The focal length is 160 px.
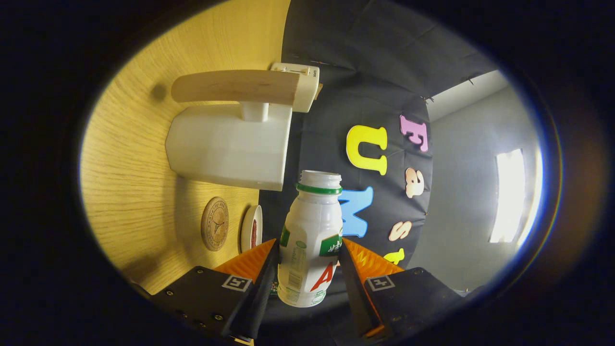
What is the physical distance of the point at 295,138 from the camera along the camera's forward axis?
0.83 m

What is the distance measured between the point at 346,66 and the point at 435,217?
1.89m

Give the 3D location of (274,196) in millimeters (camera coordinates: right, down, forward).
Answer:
(-191, 101, 791)

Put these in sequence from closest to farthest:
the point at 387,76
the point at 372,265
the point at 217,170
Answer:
the point at 372,265, the point at 217,170, the point at 387,76

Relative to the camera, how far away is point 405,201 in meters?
0.99

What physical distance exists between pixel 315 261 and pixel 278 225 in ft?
2.41

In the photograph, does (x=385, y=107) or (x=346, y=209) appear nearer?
(x=346, y=209)

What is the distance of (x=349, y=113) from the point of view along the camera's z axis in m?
0.93

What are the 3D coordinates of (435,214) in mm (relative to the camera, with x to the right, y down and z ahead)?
(1364, 446, 1290)

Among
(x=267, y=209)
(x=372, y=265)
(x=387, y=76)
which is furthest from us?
(x=387, y=76)

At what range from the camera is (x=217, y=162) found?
107 millimetres

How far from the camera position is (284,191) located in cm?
80.3

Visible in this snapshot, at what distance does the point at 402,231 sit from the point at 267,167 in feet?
4.02

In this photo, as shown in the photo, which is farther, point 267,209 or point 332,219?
point 267,209

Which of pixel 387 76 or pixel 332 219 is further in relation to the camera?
pixel 387 76

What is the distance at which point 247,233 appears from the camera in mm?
354

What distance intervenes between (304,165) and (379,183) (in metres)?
0.50

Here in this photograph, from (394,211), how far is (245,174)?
42.63 inches

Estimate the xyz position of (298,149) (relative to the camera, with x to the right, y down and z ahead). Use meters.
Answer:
(-0.070, -0.184, 0.832)

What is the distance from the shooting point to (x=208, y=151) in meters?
0.10

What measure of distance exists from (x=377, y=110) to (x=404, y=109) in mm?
349

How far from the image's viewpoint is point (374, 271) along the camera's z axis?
82 millimetres

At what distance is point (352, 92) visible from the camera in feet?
3.13
